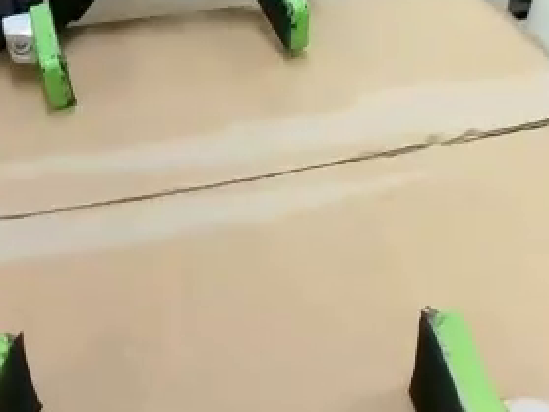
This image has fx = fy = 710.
The point at x=160, y=79 is at a depth of two hundred fifty-six millimetres.
The direct distance between the point at x=392, y=14 and the point at x=408, y=10 works out to nine millimetres.
Seen from the camera, the point at x=410, y=330 lies at a depth of one hundred sixty-seven millimetres.
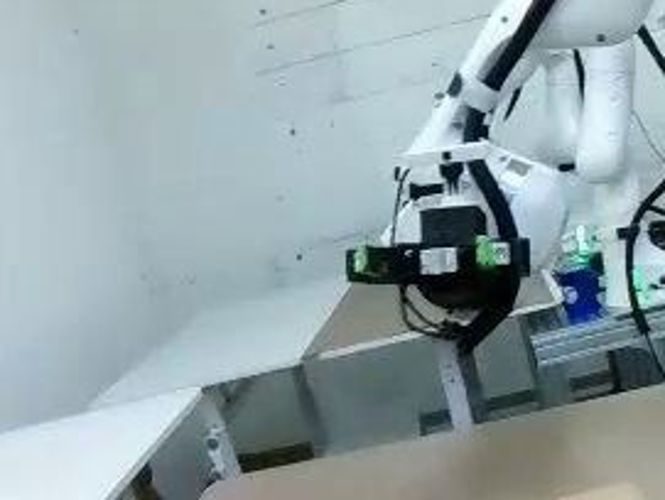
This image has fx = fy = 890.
The point at x=55, y=148 is at a depth of two thousand nine hundred seventy millimetres.
The direct distance between the point at x=57, y=40 and the point at x=55, y=148 works out to four hundred sixty-four millimetres.
Seen from the camera, the point at x=285, y=82 lies at a depth of three thousand three hundred thirty millimetres.
